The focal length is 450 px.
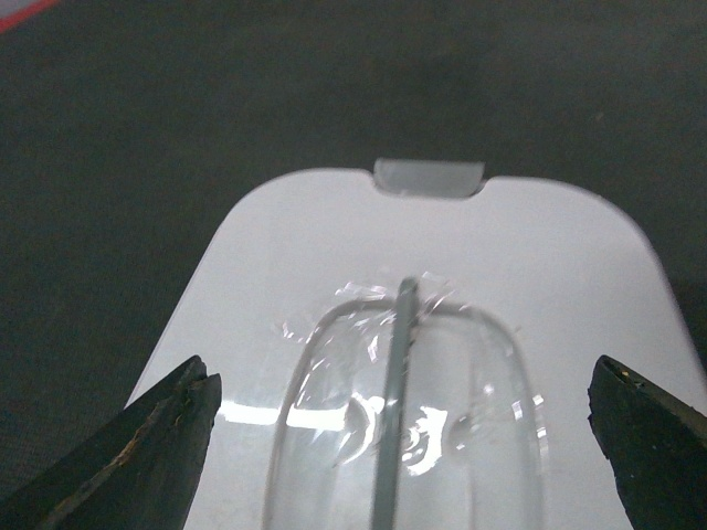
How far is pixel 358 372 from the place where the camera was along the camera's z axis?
187mm

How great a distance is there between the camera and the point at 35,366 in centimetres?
23.0

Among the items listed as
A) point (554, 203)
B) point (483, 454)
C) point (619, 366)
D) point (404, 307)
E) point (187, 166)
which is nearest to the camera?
point (619, 366)

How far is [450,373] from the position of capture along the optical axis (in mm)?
184

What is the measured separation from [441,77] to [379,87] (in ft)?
0.199

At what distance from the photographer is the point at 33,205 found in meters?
0.324

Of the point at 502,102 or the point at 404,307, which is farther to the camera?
the point at 502,102

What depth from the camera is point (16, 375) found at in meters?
0.228

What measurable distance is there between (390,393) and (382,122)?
0.265 meters

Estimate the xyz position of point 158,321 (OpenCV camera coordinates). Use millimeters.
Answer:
(-114, 26, 246)

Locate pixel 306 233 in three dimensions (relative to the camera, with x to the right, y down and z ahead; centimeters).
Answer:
(-3.0, -2.2, 23.7)

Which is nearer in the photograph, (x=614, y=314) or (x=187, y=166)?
(x=614, y=314)

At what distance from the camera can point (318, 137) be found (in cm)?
36.5

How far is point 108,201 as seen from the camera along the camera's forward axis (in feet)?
1.056

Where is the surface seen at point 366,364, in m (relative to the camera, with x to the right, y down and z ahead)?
(0.001, 0.038, 0.189)

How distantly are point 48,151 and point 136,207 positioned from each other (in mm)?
134

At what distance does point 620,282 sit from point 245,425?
0.583 feet

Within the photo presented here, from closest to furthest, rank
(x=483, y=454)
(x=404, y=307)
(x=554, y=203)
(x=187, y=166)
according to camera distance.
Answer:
(x=483, y=454), (x=404, y=307), (x=554, y=203), (x=187, y=166)

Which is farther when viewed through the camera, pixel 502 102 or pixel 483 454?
pixel 502 102

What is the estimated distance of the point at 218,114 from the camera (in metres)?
0.399

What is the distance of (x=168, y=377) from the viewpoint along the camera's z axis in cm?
9.0

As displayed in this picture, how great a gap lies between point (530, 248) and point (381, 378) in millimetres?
101

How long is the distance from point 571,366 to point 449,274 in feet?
0.216
